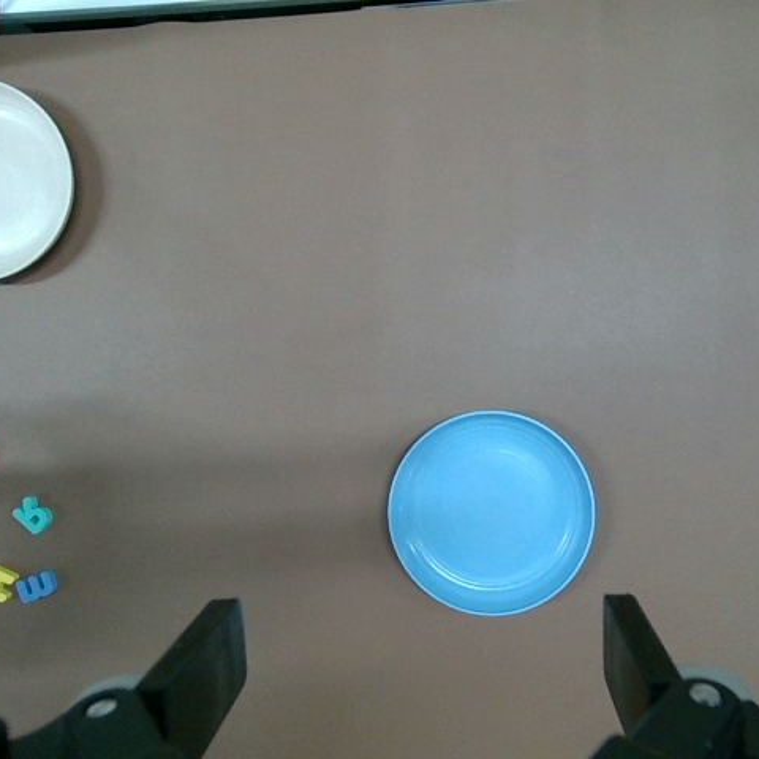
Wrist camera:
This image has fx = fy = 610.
How far are you from the blue plate @ (x=490, y=502)? Measure from the fingertips. (Unit: inches) No need to be exact. Answer: 17 inches
